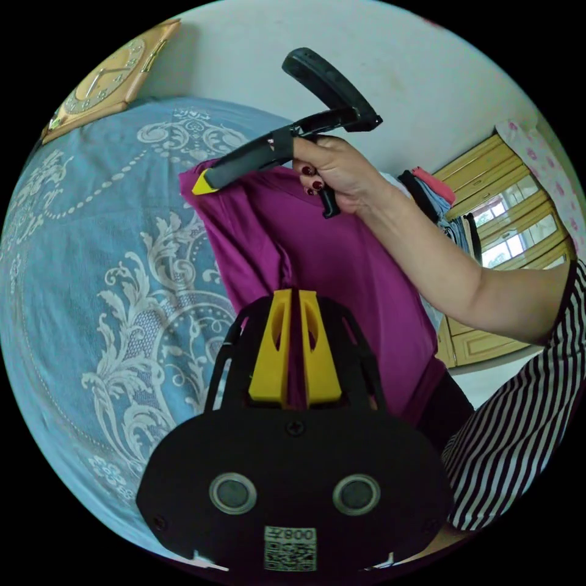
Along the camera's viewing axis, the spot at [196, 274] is eight inches out.
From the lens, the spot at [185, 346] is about seven inches away.
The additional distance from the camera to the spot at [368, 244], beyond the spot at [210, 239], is ten inches.
